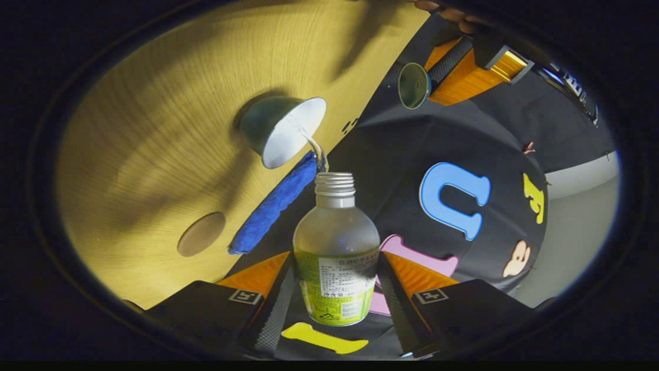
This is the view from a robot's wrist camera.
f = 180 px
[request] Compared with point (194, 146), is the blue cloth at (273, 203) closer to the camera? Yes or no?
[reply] No.
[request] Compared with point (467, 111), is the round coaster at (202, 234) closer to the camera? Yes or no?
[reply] Yes.
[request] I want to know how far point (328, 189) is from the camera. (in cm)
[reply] 12.0 cm or so.
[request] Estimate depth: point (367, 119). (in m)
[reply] Roughly 0.668 m from the viewpoint.
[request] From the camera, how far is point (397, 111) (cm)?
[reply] About 60.2 cm.
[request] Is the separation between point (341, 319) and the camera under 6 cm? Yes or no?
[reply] No.
